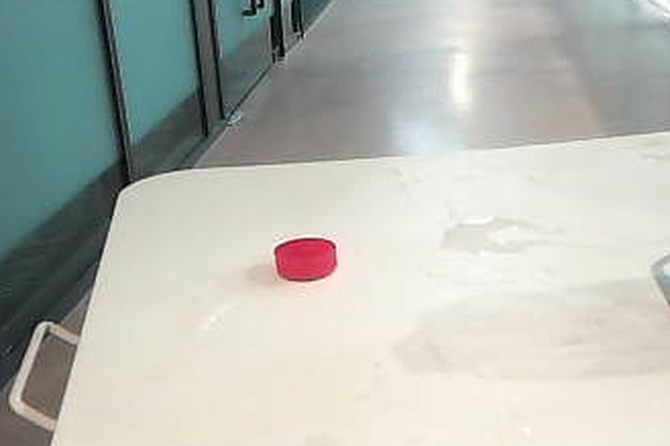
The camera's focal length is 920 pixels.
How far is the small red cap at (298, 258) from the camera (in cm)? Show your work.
Real size ~ 3.1 cm
Endpoints: (275, 258), (335, 258)
Size in the image = 335 - 275 = 60 px
Depth = focal length * real size / size in the image = 920 * 3.1 / 60 = 47.5 cm
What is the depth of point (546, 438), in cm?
33.1
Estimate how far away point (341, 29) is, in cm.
462.3
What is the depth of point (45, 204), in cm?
232.8
